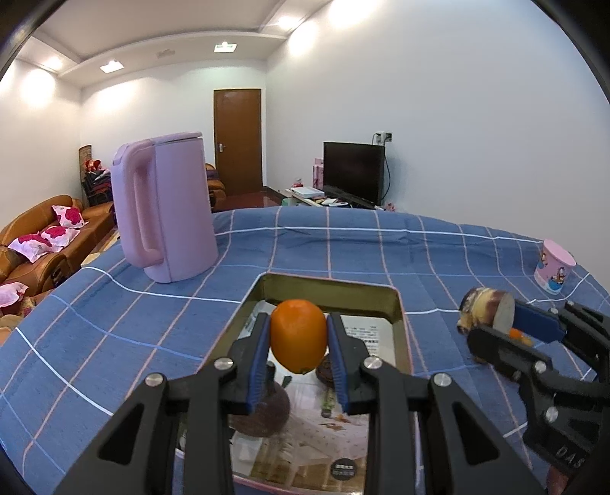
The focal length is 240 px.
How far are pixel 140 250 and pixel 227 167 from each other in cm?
413.0

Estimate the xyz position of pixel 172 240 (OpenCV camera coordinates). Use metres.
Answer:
(-0.178, -0.028, 0.295)

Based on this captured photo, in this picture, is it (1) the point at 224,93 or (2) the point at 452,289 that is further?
(1) the point at 224,93

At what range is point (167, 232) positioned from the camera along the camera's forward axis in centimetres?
28.6

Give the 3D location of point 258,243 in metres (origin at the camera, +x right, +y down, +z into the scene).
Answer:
(-0.070, -0.030, 0.403)

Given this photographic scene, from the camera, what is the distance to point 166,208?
272 mm

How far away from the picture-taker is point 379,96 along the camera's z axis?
4.562 feet

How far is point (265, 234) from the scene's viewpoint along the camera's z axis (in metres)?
0.406

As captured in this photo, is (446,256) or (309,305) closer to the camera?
(309,305)

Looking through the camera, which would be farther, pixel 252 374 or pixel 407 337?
pixel 407 337

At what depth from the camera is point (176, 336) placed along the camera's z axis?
0.218m

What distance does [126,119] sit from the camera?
259.5cm

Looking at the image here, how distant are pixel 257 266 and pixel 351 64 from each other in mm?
2185

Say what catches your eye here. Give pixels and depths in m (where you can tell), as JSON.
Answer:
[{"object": "open metal tin", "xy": [328, 291], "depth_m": 0.248}, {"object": "pink cartoon cup", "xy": [553, 265]}, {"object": "tall pink kettle", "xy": [164, 208], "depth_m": 0.270}, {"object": "dark round fruit", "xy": [263, 413], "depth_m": 0.120}]

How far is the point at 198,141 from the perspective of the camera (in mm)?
283

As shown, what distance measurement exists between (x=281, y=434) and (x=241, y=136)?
14.507 feet

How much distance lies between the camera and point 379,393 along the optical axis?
0.204ft

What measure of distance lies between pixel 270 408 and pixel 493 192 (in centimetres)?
134.2
